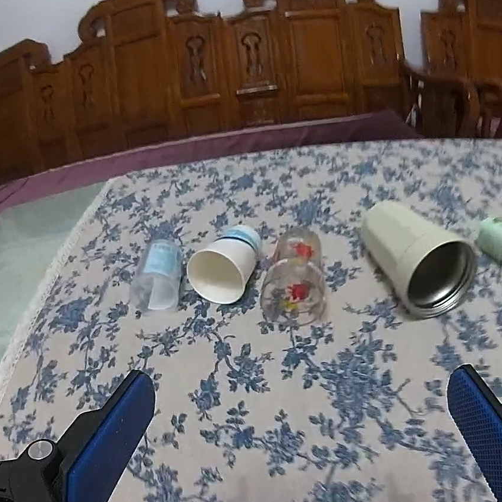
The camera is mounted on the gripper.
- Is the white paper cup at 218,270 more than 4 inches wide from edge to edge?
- no
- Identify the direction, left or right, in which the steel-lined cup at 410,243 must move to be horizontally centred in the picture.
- left
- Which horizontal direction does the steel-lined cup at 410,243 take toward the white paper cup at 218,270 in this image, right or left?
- left
